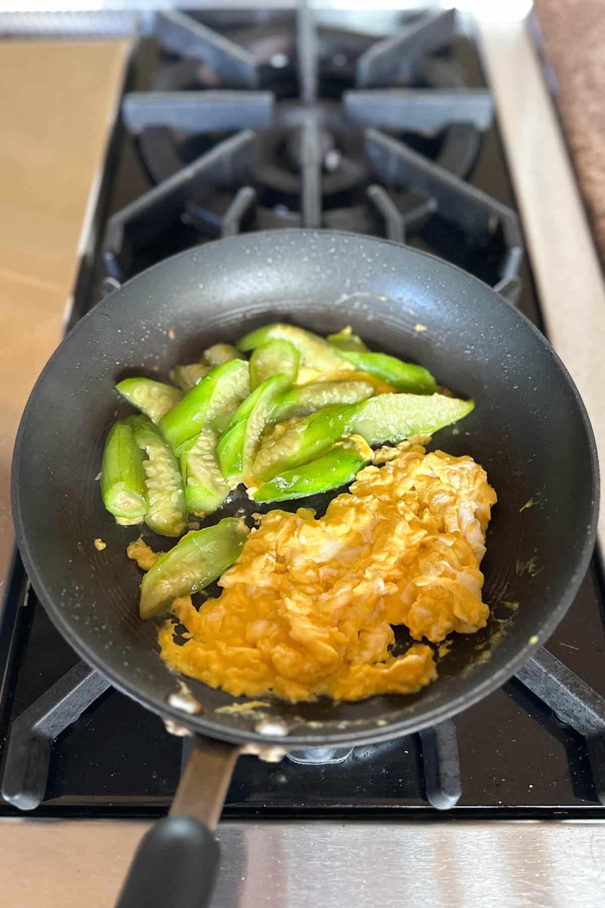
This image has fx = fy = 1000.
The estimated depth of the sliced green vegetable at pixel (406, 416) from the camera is 21 in.
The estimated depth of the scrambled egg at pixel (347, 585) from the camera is 19 in.
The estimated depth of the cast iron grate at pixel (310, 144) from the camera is 26 in.
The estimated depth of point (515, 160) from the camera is 27 in.
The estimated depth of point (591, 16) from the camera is 30 in.
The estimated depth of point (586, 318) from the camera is 24 in.
